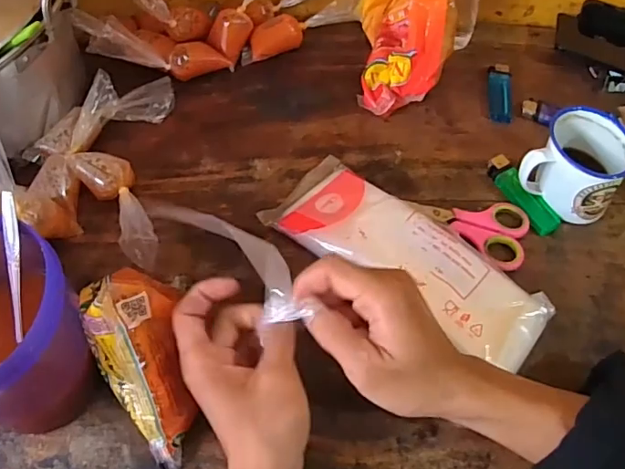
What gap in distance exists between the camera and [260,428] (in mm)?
289

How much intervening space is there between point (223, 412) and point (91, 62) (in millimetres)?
406

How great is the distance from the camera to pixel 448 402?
0.985 feet

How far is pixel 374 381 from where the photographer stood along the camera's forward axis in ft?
0.979

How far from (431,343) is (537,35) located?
1.472 ft

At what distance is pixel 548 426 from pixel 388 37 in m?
0.386

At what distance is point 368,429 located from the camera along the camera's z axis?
13.94 inches

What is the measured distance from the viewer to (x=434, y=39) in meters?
0.481

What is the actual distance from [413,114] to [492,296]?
0.669 ft

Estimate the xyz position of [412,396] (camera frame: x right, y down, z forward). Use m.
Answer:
(0.056, 0.088, 0.298)

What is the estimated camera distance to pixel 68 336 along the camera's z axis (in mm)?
337

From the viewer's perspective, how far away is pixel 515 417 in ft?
0.973

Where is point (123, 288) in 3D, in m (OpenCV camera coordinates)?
(-0.108, 0.031, 0.309)

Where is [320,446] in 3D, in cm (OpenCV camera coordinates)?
(0.7, 13.7, 35.0)

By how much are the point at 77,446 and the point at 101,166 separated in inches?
9.05

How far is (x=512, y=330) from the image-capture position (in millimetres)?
370

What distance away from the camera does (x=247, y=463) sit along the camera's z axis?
0.286 meters

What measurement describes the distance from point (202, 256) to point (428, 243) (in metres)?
0.172
